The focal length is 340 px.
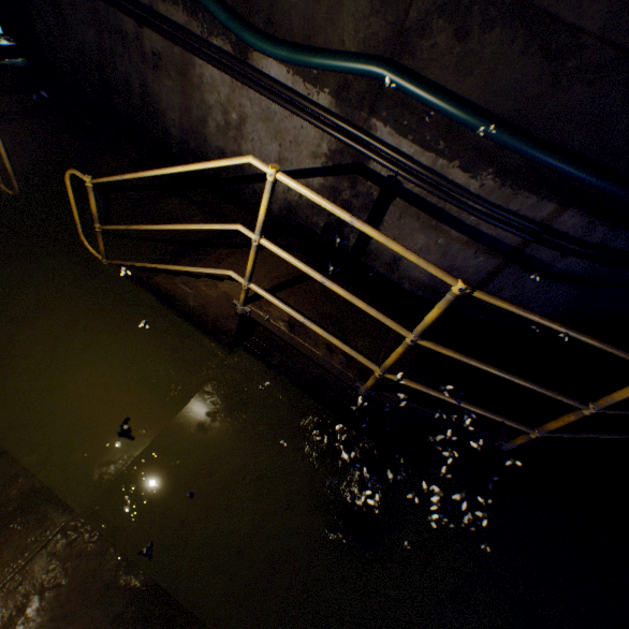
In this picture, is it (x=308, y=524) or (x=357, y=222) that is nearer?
(x=357, y=222)

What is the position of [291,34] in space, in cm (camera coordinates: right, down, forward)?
(-19, -227, 280)

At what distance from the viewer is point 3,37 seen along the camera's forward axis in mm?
4374

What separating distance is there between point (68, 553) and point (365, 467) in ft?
7.64

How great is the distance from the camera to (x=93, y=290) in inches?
144

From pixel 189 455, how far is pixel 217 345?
1086mm

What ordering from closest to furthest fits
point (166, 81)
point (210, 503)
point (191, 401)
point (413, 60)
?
point (413, 60)
point (210, 503)
point (191, 401)
point (166, 81)

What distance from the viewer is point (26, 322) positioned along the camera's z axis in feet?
10.5

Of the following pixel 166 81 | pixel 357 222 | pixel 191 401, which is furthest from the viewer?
pixel 166 81

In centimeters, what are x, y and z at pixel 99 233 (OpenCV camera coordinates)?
(-214, -80, 336)

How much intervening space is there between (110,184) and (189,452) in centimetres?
351

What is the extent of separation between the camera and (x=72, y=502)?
2.51 m

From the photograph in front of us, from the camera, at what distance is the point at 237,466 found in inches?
119

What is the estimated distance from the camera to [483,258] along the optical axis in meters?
3.26

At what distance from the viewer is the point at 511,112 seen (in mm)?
2422

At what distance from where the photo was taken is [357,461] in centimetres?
319

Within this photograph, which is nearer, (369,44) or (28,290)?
(369,44)

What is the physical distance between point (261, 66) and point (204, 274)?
1.96 m

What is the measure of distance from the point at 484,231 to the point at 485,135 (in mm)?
833

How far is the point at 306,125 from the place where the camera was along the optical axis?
320cm

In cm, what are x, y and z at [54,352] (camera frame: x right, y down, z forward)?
(-243, 36, 313)

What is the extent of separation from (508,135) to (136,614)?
4036 millimetres

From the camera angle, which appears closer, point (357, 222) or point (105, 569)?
point (357, 222)
